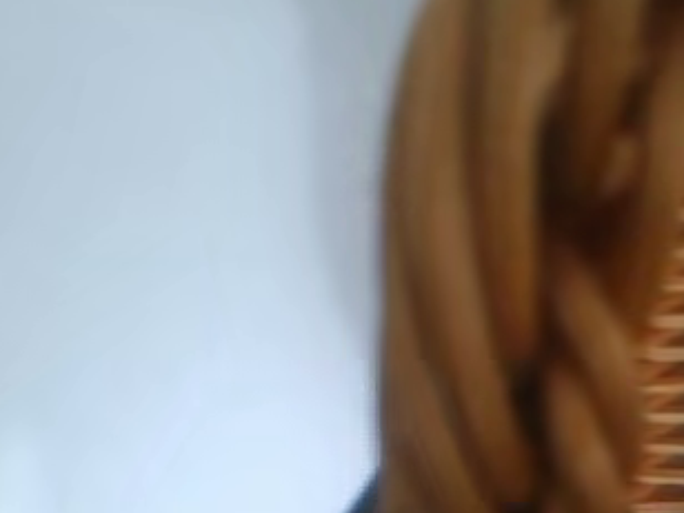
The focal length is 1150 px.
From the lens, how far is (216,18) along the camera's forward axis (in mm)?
227

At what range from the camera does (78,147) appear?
0.232 meters

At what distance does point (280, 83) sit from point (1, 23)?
5.1 centimetres

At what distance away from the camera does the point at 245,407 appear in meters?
0.255

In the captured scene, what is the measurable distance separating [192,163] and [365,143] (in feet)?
0.114

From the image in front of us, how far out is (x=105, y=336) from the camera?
24.5 cm

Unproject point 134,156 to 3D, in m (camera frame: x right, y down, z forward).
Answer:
(-0.040, -0.019, 0.234)

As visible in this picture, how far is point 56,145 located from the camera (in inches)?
9.09

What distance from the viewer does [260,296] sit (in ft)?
0.810

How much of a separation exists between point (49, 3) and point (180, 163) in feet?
0.122

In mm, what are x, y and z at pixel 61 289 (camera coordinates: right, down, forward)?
(-56, 7, 241)

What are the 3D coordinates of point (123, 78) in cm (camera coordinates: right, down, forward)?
(-4.1, -3.4, 22.8)

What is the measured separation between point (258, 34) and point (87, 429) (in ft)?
0.298

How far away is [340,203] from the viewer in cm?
24.3

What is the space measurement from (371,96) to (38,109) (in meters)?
0.063

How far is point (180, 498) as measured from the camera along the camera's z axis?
0.260 metres

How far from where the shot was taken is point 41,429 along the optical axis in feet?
0.819
